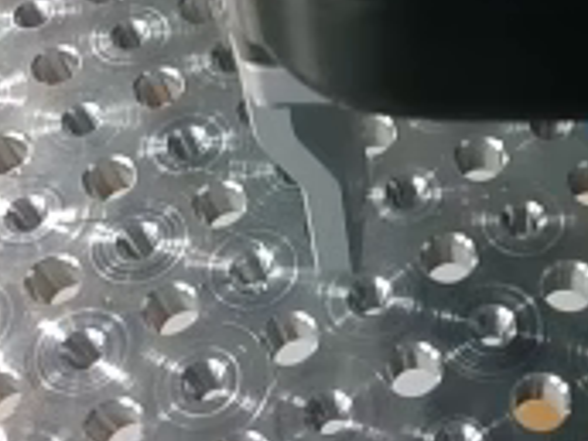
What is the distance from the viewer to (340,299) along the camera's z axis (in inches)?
6.60

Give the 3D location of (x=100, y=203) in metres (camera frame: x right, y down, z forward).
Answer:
(-0.032, -0.003, 0.184)

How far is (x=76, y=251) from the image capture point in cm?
18.0

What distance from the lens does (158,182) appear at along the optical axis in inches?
7.26

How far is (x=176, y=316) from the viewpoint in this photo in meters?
0.171

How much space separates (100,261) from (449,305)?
0.058 metres

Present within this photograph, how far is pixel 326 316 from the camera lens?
0.167m

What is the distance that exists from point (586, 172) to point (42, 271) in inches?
3.62

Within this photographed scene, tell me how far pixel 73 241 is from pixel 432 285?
6.1 centimetres

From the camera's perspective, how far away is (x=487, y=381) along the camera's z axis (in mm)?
156

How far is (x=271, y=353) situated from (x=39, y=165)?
5.7 centimetres

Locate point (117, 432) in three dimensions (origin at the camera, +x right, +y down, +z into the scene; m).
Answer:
(-0.026, 0.032, 0.163)

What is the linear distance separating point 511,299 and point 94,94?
86 mm

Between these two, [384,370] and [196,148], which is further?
[196,148]

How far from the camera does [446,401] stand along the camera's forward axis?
15.6 cm

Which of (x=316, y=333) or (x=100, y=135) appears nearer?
(x=316, y=333)

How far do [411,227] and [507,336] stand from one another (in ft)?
0.083

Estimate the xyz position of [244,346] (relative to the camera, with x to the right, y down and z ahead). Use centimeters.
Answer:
(-0.8, 2.0, 16.6)

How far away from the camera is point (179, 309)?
6.77 inches

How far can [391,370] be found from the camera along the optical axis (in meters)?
0.160
